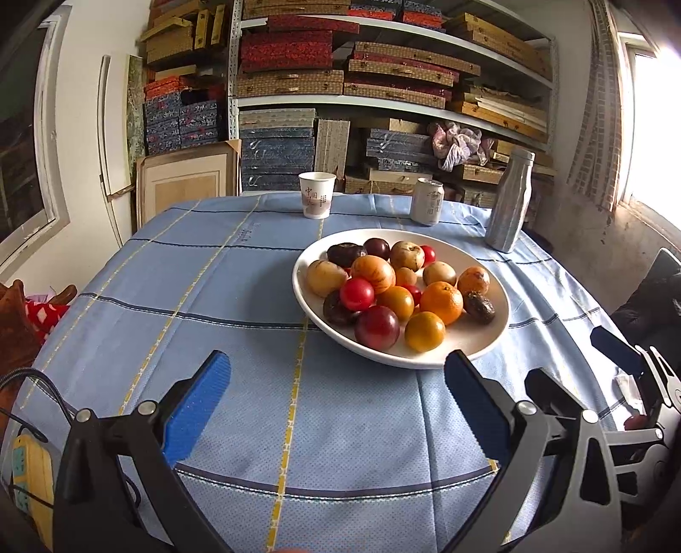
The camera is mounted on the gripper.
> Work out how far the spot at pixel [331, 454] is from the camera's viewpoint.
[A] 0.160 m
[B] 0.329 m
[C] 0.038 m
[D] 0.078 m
[A]
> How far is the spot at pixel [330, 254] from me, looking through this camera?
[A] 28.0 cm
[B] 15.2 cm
[A]
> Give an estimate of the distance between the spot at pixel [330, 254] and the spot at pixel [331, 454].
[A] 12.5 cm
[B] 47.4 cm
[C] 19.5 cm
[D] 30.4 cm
[C]
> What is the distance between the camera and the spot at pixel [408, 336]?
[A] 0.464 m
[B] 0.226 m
[B]
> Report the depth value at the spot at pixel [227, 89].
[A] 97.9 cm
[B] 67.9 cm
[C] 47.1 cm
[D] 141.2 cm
[A]
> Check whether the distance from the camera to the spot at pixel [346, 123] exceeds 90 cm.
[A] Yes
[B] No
[A]
